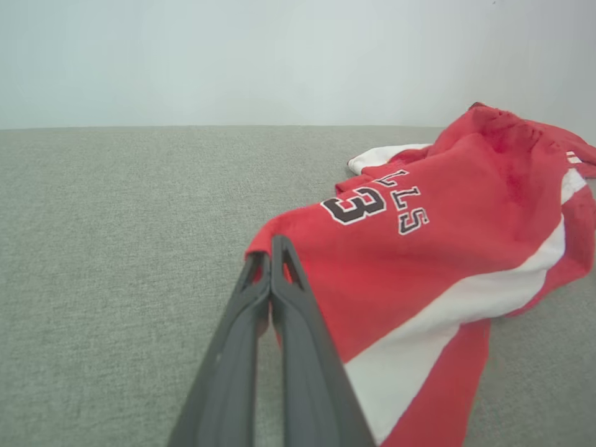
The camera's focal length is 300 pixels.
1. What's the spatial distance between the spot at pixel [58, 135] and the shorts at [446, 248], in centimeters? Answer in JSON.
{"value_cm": 39.0}
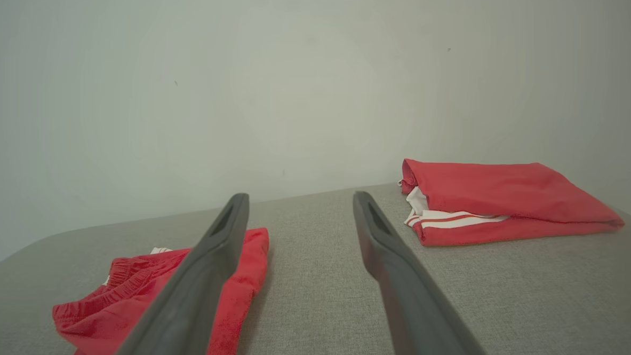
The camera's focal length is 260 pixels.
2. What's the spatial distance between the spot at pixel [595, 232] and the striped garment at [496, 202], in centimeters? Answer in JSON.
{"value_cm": 10.1}
